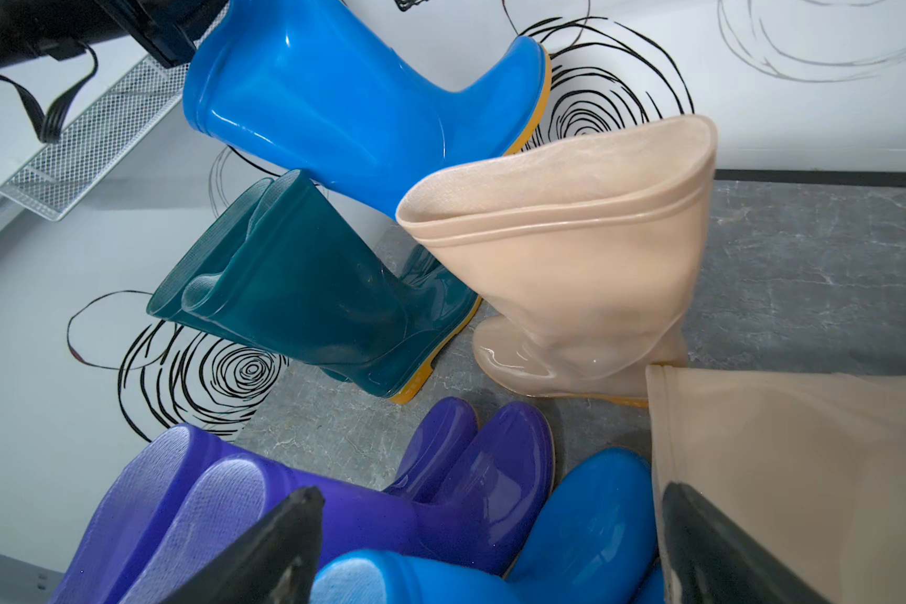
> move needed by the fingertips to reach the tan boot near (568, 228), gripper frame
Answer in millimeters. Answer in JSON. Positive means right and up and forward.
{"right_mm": 35, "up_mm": 42, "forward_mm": 104}
